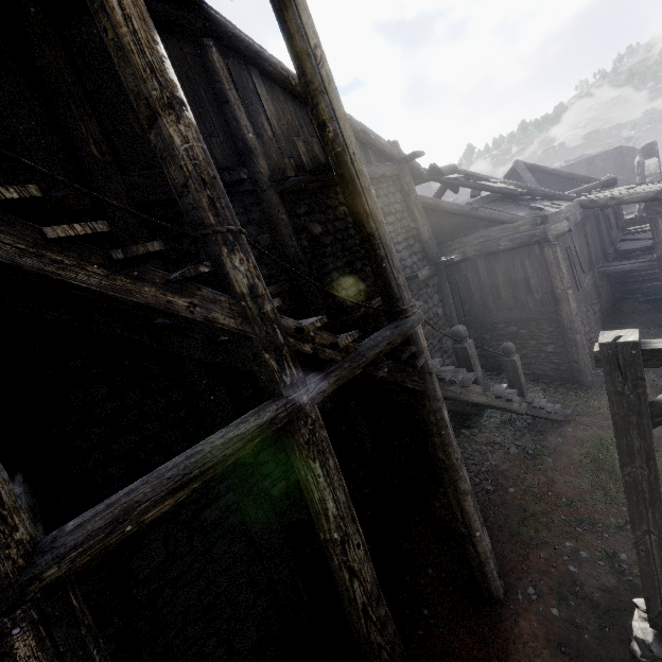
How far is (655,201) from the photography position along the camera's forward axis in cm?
1216

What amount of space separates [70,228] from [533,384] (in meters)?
12.7

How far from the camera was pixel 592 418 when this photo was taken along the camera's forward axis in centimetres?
931

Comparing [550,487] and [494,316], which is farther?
[494,316]

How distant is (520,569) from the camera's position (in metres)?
6.17

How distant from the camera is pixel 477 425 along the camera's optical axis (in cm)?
1009

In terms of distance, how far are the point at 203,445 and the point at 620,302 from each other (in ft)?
63.1

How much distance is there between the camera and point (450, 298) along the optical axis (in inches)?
393

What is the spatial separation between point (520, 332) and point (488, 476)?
17.8 feet

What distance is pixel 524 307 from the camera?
37.2ft

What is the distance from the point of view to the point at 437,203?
1220cm

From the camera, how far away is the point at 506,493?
7.74 metres

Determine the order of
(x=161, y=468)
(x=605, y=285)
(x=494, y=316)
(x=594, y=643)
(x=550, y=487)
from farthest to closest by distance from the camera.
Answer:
(x=605, y=285)
(x=494, y=316)
(x=550, y=487)
(x=594, y=643)
(x=161, y=468)

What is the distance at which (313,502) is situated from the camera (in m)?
3.46

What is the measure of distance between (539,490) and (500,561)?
6.84 ft

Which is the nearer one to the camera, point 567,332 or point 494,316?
point 567,332

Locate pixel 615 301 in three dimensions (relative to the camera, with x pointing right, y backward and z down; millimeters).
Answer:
(13088, -15659, -1335)

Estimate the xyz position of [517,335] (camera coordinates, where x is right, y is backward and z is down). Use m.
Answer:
(6.44, -11.77, 0.17)

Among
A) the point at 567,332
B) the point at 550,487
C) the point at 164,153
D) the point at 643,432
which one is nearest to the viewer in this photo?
the point at 164,153

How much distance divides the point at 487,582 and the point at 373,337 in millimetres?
4704

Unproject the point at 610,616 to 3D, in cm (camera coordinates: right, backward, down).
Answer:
(422, -514, 432)

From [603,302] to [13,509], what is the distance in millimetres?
17888
